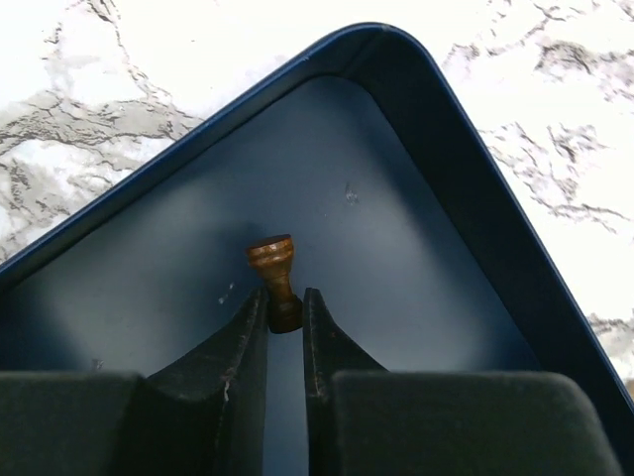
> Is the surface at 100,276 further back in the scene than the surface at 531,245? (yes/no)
Yes
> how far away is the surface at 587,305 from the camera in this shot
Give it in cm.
20.2 cm
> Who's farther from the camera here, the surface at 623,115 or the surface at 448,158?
The surface at 623,115
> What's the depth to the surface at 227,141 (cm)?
16.3 cm
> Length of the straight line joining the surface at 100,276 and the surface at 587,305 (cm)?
21.4 cm
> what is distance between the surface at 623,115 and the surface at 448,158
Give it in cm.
11.1 cm
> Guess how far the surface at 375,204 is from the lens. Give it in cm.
17.7 cm
